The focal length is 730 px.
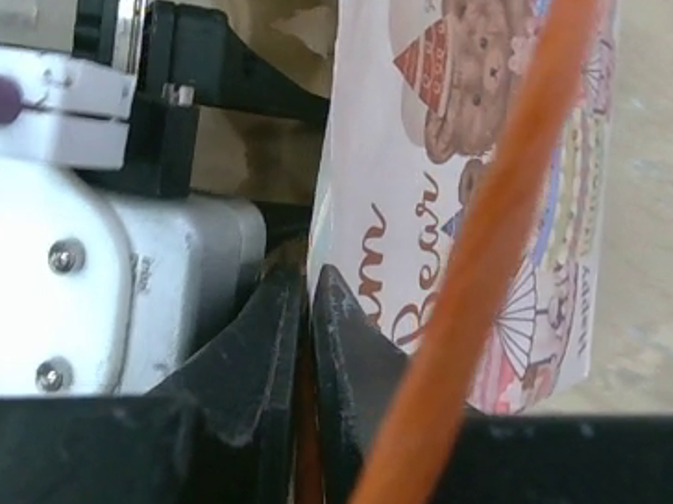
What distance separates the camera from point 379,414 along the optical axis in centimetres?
7.5

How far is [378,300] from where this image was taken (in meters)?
0.152

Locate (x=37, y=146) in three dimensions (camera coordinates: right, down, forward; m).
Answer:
(-0.040, -0.014, 0.096)

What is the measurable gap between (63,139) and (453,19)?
0.107 metres

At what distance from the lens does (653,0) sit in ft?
1.374

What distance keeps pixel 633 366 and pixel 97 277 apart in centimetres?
41.7

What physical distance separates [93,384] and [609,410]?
0.408m

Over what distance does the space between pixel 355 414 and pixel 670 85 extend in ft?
1.381

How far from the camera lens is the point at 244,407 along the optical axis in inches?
3.04

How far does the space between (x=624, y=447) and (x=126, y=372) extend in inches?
3.86

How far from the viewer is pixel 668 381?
464 millimetres

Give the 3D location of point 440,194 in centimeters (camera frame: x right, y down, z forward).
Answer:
(2.4, -1.4, 17.1)

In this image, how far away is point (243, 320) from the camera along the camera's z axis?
109 millimetres

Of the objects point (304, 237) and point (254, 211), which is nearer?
point (254, 211)

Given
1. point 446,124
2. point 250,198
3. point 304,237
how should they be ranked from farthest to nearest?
1. point 250,198
2. point 304,237
3. point 446,124

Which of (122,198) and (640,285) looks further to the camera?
(640,285)

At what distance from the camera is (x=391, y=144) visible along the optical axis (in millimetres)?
152

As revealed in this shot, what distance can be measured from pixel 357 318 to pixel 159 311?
0.032m

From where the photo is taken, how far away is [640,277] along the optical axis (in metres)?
0.451

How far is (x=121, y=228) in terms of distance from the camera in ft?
0.377

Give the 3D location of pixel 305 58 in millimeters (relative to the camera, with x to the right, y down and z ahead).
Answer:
(-13, -84, 311)

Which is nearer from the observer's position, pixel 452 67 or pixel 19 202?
pixel 19 202

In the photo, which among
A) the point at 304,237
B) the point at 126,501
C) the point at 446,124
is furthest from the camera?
the point at 304,237
